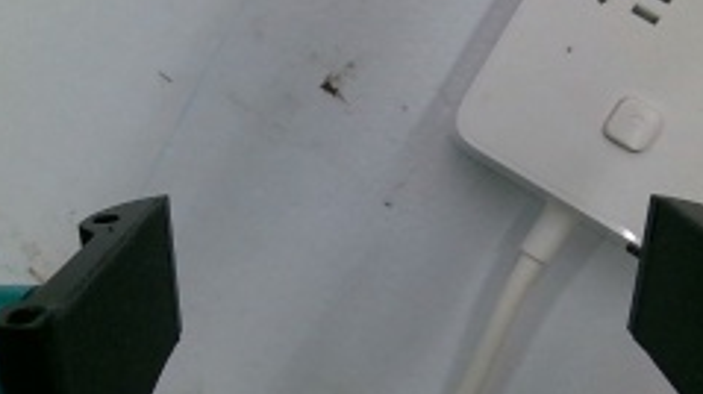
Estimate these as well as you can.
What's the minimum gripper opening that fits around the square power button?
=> 1.3 cm
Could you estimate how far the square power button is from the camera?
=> 17.1 cm
